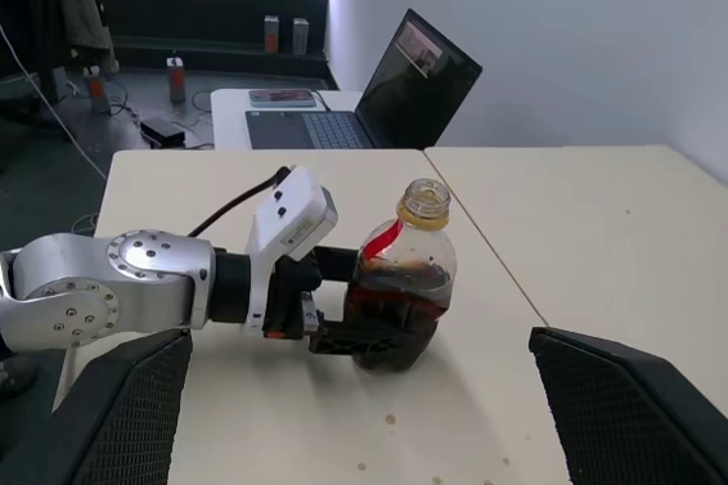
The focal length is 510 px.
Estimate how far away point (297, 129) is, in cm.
90.1
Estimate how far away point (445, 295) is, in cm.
32.3
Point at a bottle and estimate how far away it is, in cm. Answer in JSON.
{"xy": [400, 286], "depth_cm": 31.3}
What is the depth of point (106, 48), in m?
1.466
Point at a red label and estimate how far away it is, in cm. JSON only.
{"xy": [383, 241], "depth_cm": 31.2}
